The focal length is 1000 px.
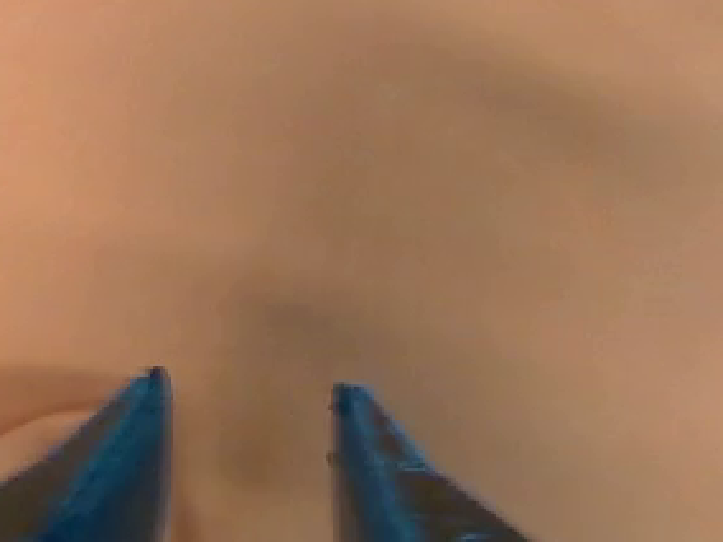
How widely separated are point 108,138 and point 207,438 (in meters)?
0.059

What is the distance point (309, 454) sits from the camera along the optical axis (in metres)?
0.193

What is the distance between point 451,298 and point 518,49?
0.049 metres

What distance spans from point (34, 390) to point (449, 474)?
8.3cm

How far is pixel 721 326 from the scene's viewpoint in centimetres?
21.0

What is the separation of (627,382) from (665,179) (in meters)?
0.042

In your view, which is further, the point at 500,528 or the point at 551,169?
the point at 551,169

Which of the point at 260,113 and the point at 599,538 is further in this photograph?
the point at 599,538

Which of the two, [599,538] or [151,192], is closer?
[151,192]

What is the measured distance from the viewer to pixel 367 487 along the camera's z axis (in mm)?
102

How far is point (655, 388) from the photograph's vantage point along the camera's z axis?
209 millimetres

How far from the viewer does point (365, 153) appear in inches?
7.30

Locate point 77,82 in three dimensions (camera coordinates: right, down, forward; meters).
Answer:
(-0.050, -0.033, 0.171)

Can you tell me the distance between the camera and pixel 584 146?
19.5cm

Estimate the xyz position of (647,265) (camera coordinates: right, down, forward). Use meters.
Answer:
(0.057, -0.001, 0.203)

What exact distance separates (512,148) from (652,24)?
0.036 meters

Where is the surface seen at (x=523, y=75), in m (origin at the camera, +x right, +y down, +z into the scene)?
(0.030, -0.037, 0.190)

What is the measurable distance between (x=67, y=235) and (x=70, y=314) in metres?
0.014

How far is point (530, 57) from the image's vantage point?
190 millimetres

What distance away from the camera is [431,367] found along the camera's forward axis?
0.196 meters

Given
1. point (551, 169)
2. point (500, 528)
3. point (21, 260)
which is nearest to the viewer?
point (500, 528)

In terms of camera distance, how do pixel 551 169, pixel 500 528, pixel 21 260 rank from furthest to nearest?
pixel 551 169, pixel 21 260, pixel 500 528

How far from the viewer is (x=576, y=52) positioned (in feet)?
0.629
